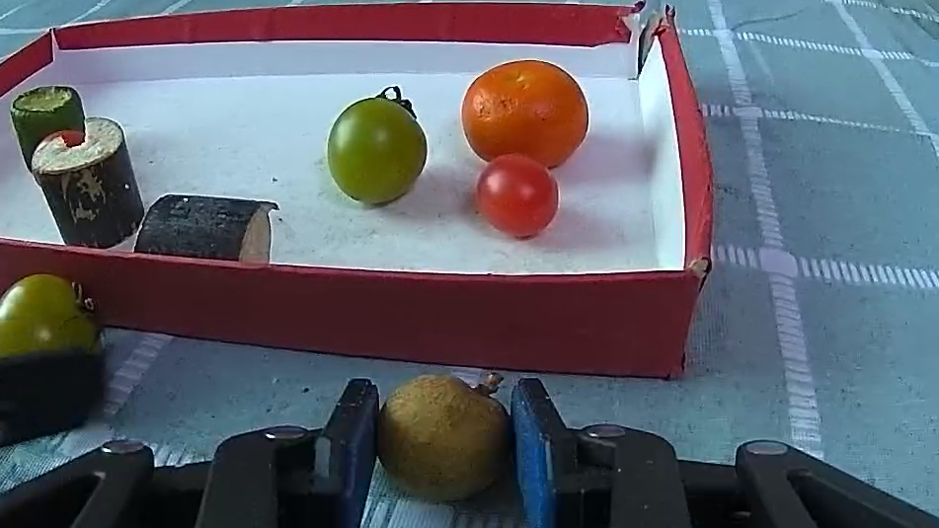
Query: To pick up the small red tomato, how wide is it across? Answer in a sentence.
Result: A gripper closing on the small red tomato needs an opening of about 1.1 inches.
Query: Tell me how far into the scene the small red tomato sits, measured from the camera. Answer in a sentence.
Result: The small red tomato is at a depth of 8.9 inches.
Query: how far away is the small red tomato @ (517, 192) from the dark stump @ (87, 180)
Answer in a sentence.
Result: The segment joining the dark stump and the small red tomato has a length of 5.5 inches.
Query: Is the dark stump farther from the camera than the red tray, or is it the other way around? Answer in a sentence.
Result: Of the two, the dark stump and the red tray, the farther is the dark stump.
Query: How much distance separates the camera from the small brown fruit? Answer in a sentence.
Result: The camera sees the small brown fruit at a depth of 5.0 inches.
